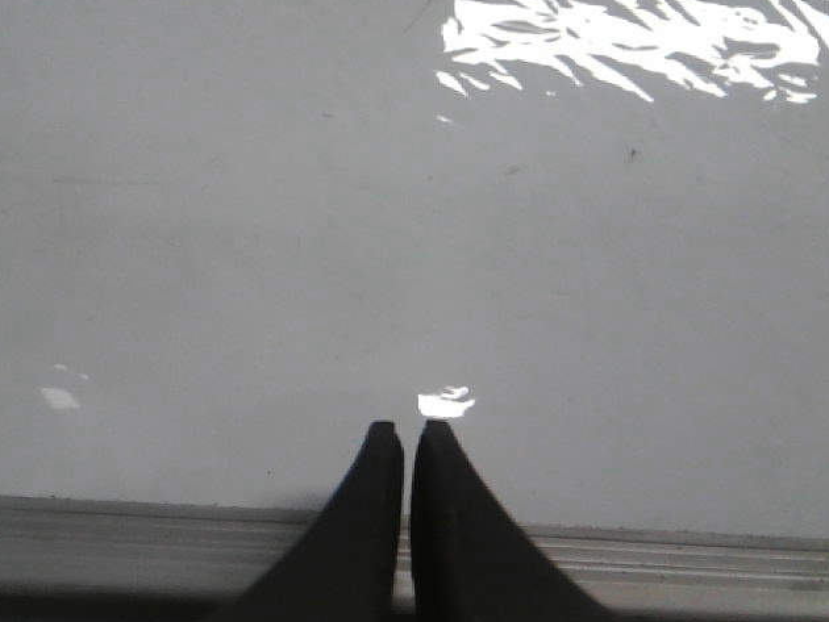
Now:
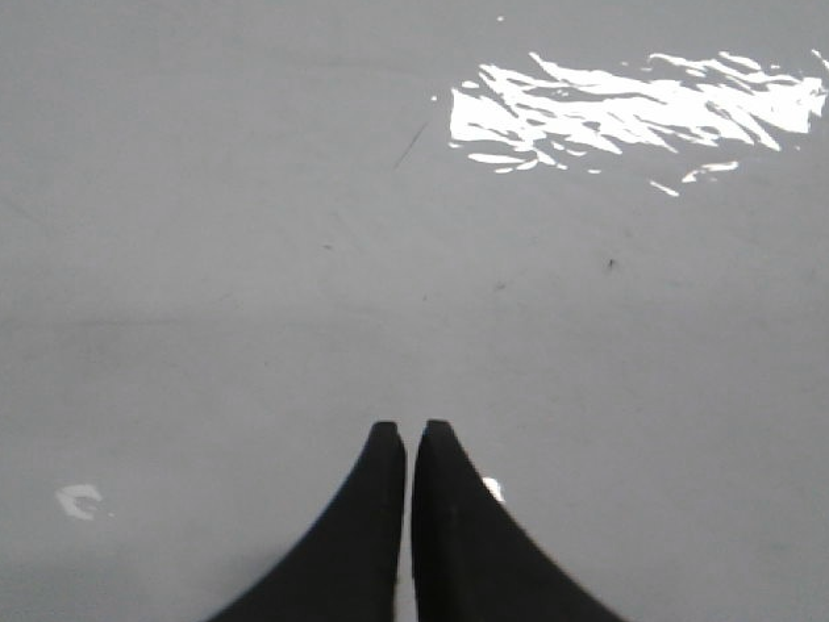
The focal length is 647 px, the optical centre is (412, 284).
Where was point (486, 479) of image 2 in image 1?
[483, 370]
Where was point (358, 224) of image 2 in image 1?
[362, 93]
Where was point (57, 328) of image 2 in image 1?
[28, 184]
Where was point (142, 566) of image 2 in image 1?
[120, 437]
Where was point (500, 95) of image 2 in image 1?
out of view
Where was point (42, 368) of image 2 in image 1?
[12, 227]
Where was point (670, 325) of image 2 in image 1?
[688, 223]
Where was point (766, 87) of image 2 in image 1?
out of view
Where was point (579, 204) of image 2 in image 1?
[604, 87]
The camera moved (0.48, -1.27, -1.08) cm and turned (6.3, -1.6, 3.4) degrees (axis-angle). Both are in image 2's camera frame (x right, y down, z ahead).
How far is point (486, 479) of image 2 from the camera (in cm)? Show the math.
Match in image 1: (483, 370)
Lens distortion: small
Without the rotation = (483, 370) rotated by (-6.3, 1.6, -3.4) degrees = (510, 439)
Parallax in y = 439 - 479 = -40 px
Pixels from centre = 439 - 284 = 155 px
Depth = (focal length * move down - pixels from centre * move ahead) / parallax = (647 * (-1.27) - 155 * (-1.08)) / (-40) = (-821.69 - (-167.4)) / (-40) = -654.29 / (-40) = 16.4 cm
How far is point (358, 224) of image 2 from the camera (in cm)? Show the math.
Match in image 1: (362, 93)
Lens distortion: small
Without the rotation = (362, 93) rotated by (-6.3, 1.6, -3.4) degrees = (372, 171)
Parallax in y = 171 - 224 = -53 px
Pixels from centre = 171 - 284 = -113 px
Depth = (focal length * move down - pixels from centre * move ahead) / parallax = (647 * (-1.27) - (-113) * (-1.08)) / (-53) = (-821.69 - 122.04) / (-53) = -943.73 / (-53) = 17.8 cm
